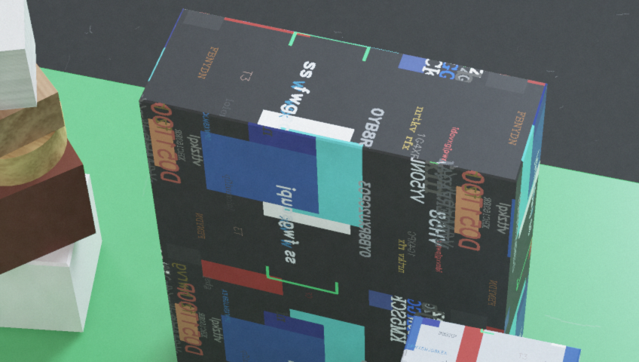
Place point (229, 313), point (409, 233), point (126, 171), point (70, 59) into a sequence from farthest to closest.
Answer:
point (70, 59) > point (126, 171) > point (229, 313) > point (409, 233)

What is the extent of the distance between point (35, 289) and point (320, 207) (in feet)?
0.683

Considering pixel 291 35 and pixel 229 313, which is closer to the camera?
pixel 291 35

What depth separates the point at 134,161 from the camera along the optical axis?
1.099 m

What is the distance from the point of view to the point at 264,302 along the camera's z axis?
3.041 ft

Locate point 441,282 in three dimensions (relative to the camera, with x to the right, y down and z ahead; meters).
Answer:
(0.055, 0.045, 0.871)

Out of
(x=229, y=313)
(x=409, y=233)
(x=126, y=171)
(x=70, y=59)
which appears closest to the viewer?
(x=409, y=233)

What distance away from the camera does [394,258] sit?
2.848 feet

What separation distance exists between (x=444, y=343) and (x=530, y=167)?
0.097 metres

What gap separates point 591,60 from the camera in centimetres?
197.2

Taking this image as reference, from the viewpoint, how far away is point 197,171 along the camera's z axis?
0.863 m

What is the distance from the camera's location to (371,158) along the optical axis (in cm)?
81.9

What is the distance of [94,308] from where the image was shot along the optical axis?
1036 mm

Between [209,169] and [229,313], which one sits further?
[229,313]

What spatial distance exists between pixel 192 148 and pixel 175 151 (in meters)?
0.010

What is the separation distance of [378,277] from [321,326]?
5.7 cm

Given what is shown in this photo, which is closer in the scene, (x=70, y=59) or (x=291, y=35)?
(x=291, y=35)

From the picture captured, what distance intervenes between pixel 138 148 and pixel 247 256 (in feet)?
0.728

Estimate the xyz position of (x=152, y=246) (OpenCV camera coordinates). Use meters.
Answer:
(-0.091, 0.036, 1.061)

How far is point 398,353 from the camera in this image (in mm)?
926

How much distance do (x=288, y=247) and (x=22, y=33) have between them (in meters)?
0.156

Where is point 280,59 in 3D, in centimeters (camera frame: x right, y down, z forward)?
(-1.7, -5.3, 84.8)

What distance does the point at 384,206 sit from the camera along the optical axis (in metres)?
0.841
